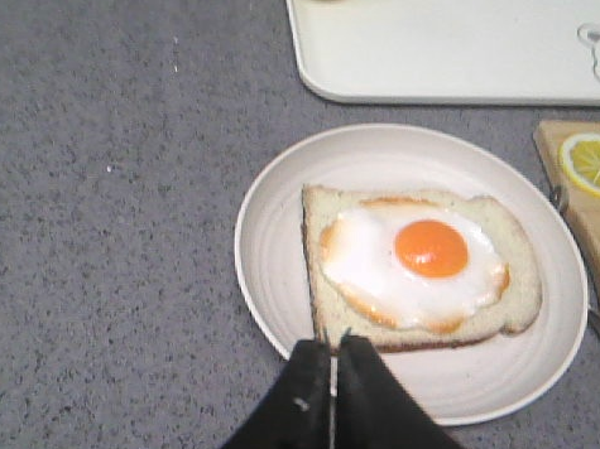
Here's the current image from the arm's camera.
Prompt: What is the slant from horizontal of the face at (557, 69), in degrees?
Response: 0

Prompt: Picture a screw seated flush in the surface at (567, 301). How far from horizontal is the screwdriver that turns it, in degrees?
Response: 40

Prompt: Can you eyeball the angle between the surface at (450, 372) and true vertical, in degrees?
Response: 85

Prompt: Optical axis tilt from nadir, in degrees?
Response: 37

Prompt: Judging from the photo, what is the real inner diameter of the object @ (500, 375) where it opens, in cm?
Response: 19

